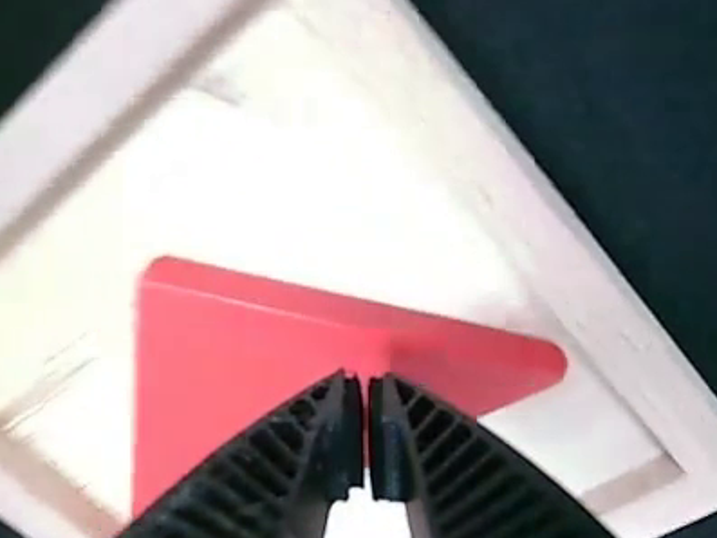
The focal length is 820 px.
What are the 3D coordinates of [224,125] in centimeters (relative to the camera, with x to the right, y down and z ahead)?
(-2.0, -2.2, 12.6)

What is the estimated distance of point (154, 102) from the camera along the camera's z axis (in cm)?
12.5

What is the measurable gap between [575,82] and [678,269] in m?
0.037

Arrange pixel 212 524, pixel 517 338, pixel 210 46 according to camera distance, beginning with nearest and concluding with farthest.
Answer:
pixel 212 524, pixel 210 46, pixel 517 338

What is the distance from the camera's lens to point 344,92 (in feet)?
0.400

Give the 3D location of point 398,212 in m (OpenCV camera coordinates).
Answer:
(0.006, -0.009, 0.131)

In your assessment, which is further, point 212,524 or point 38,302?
point 38,302

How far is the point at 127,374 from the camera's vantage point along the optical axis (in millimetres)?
152

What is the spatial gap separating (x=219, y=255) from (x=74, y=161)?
2.6cm

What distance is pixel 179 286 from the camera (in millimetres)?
136

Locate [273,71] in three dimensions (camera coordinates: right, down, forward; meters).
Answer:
(-0.012, -0.029, 0.121)

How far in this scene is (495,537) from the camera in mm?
93

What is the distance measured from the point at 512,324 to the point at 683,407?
0.108 ft

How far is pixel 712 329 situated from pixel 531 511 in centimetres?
5.9

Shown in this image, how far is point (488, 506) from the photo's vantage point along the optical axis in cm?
9.9

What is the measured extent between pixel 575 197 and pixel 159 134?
6.5 cm

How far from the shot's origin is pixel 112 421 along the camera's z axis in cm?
15.8

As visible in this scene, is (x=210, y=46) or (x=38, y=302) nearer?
(x=210, y=46)

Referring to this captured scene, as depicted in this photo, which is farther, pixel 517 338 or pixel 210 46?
pixel 517 338

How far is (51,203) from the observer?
0.135m

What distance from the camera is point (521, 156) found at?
0.123 metres

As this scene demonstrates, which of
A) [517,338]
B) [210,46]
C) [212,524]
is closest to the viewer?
[212,524]

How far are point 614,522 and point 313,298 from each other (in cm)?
7.2
